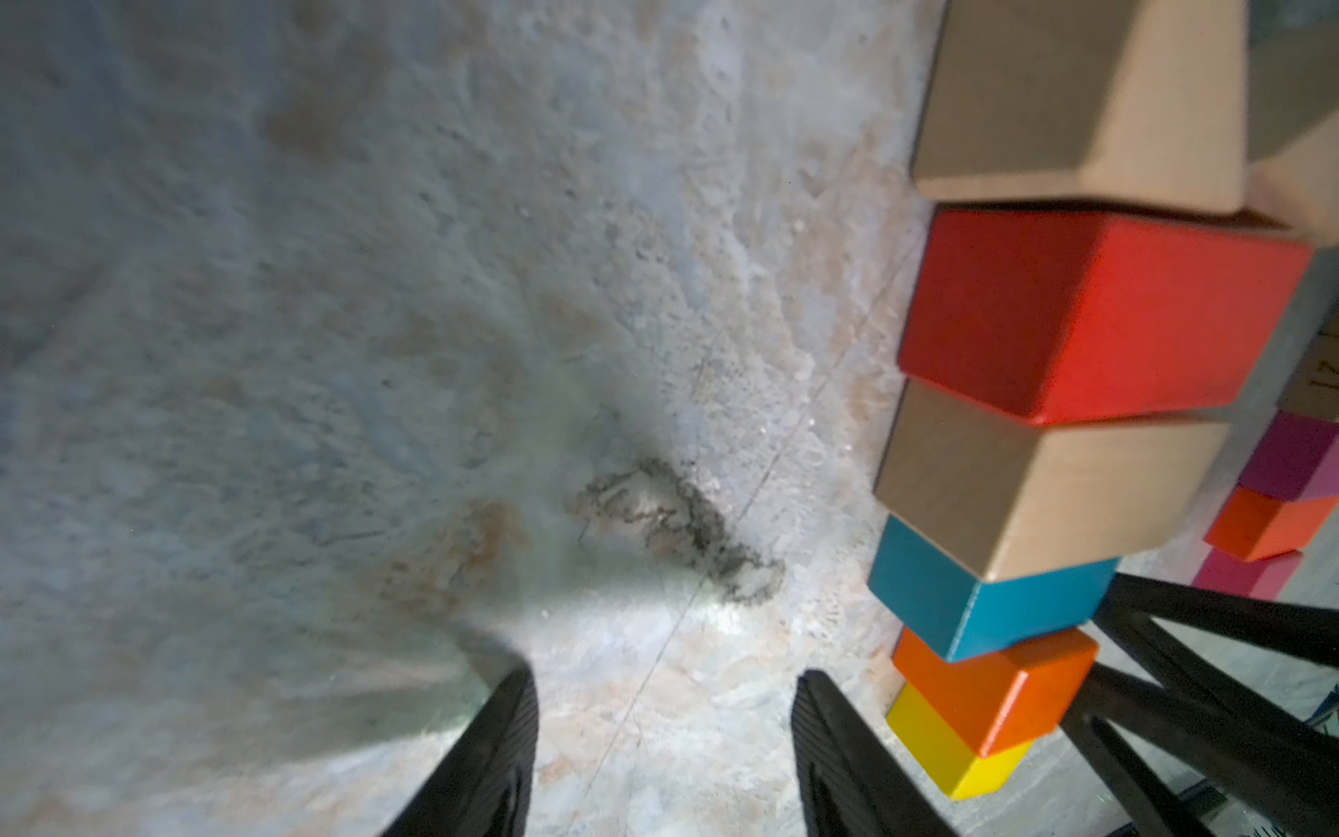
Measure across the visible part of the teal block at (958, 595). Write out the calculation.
True span ≈ 5.2 cm
Endpoints: (869, 579), (1087, 620)
Span in pixels = √((1087 - 869)² + (620 - 579)²) = 222 px
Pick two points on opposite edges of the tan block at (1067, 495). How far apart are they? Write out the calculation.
True span ≈ 6.3 cm
Endpoints: (880, 472), (1184, 510)
Span in pixels = √((1184 - 880)² + (510 - 472)²) = 306 px
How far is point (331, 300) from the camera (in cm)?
6.1
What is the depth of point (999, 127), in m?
0.068
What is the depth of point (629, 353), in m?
0.077
